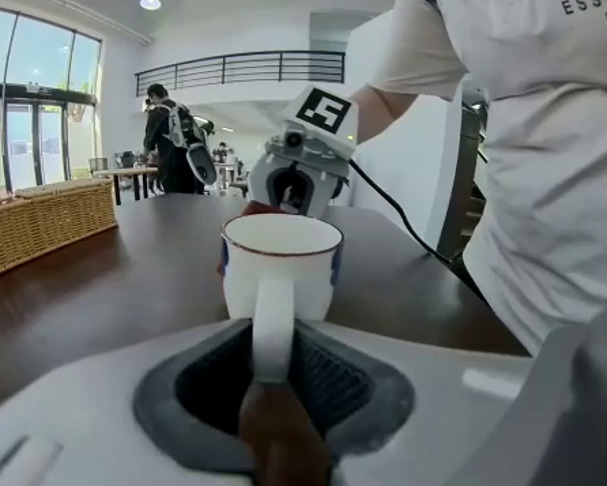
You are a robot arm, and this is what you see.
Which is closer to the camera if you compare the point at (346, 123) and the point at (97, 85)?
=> The point at (346, 123).
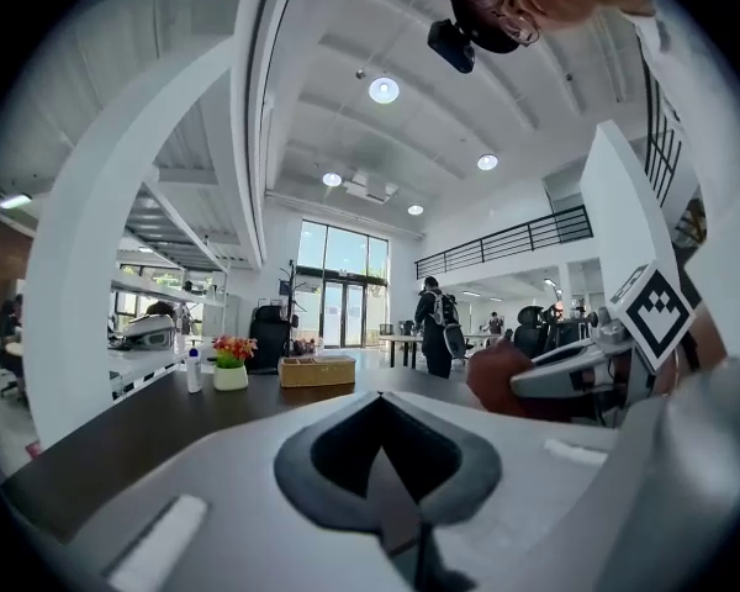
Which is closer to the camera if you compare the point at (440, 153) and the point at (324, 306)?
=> The point at (440, 153).
